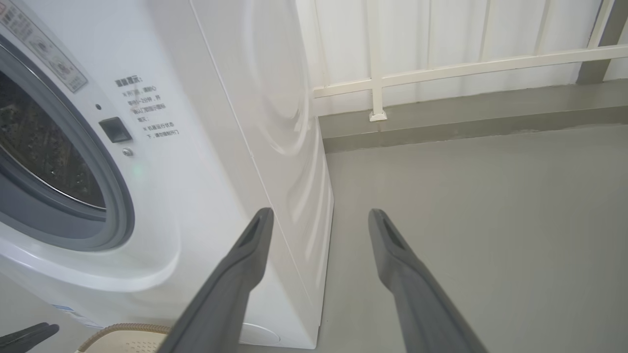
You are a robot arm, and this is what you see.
which is deeper pixel column 430, row 289 or pixel column 296, row 226
=> Pixel column 296, row 226 is the farther one.
Okay, how far behind pixel column 58, row 210 does pixel column 444, row 87 sit? Roughly is fine.
=> My estimate is 27 in.
I'm trying to figure out if pixel column 473, row 81 or pixel column 461, row 248 is closer to the camera. Which?
=> Pixel column 461, row 248 is closest.
distance camera pixel column 448, row 132
Roughly is fine.
=> 38 in from the camera.
How far does pixel column 444, row 87 sit from pixel column 58, row 210? Roughly is fine.
=> roughly 53 in
